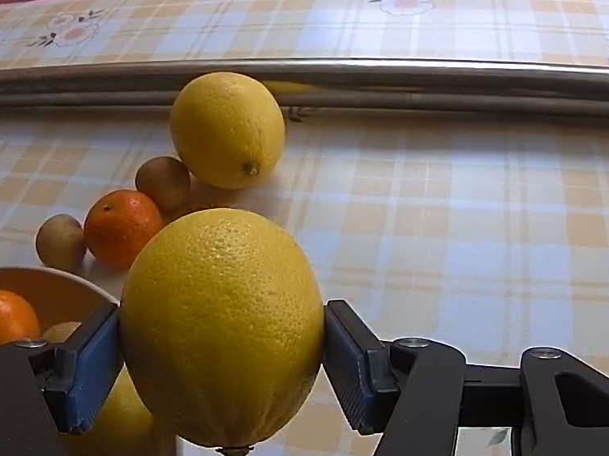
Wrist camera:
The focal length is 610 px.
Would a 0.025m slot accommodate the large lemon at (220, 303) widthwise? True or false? false
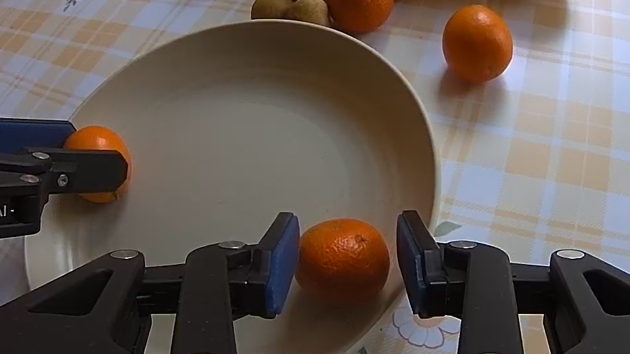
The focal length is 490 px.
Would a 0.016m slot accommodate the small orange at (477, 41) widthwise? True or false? false
